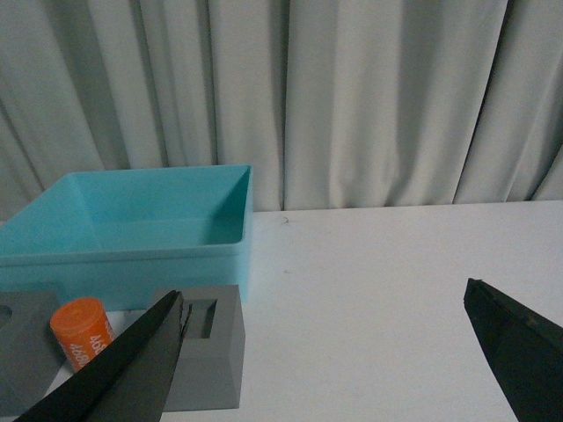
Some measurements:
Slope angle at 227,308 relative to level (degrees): 2
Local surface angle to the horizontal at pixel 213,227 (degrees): 0
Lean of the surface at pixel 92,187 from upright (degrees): 1
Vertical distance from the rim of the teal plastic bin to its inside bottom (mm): 96
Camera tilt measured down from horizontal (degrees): 31
